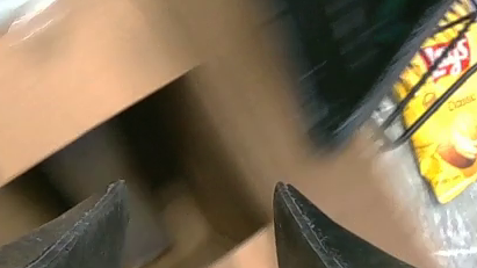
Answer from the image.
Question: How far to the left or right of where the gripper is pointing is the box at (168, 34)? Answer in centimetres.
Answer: Left: 1.4 centimetres.

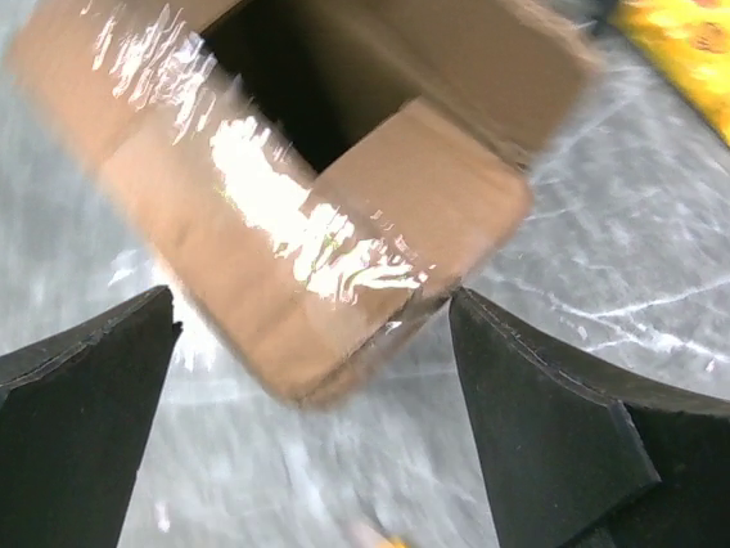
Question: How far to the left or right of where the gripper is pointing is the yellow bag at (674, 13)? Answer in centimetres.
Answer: Right: 25.4 centimetres.

